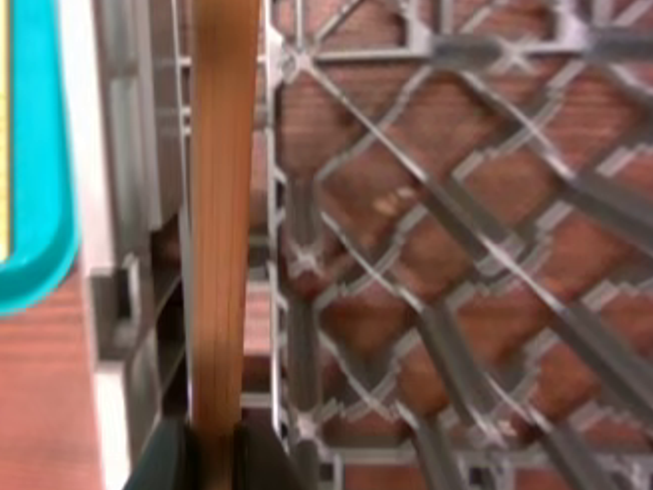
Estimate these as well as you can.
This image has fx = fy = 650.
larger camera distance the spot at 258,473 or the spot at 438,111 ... The spot at 438,111
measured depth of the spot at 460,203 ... 27.1 cm
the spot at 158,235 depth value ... 22.8 cm
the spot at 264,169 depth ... 25.7 cm
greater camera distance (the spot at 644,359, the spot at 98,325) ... The spot at 644,359
